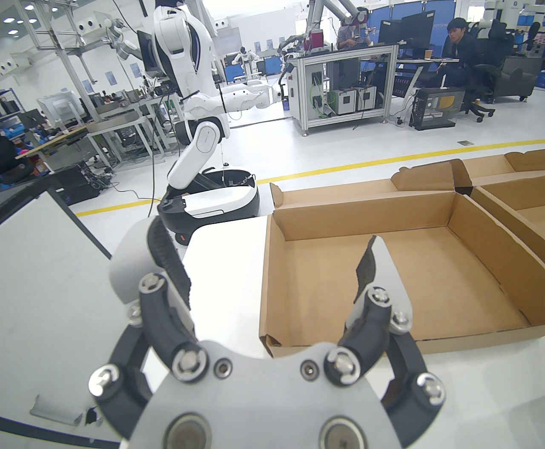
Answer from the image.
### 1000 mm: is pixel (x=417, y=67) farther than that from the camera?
Yes

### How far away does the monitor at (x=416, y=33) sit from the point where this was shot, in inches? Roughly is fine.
Close to 84 in.

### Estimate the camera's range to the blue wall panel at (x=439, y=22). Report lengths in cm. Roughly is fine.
249 cm from the camera.

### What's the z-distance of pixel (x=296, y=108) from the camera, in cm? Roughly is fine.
It's about 286 cm away.

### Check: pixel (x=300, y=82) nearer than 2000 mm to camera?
No

